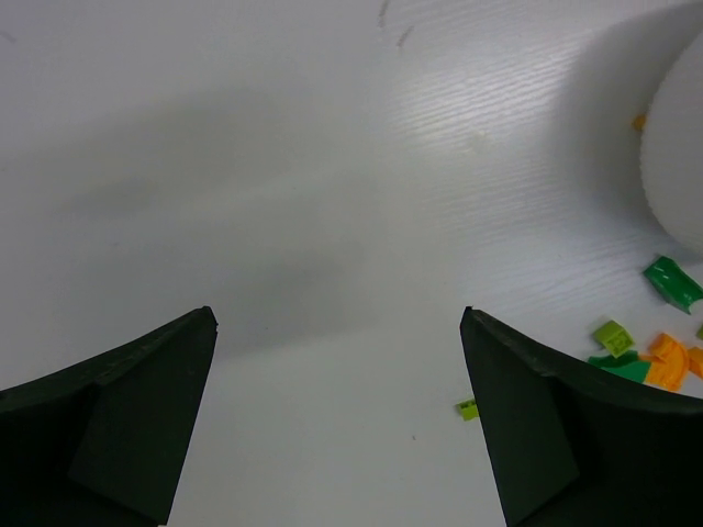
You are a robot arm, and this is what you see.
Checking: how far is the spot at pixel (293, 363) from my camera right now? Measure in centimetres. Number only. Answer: 29.0
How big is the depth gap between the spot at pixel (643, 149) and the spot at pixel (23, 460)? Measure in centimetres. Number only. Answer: 16.8
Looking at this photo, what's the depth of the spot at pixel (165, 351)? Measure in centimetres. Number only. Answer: 11.1
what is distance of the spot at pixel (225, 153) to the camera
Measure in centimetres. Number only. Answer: 24.7
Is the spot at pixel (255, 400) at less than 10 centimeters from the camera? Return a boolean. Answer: False
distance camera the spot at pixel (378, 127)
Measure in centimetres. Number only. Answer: 24.4
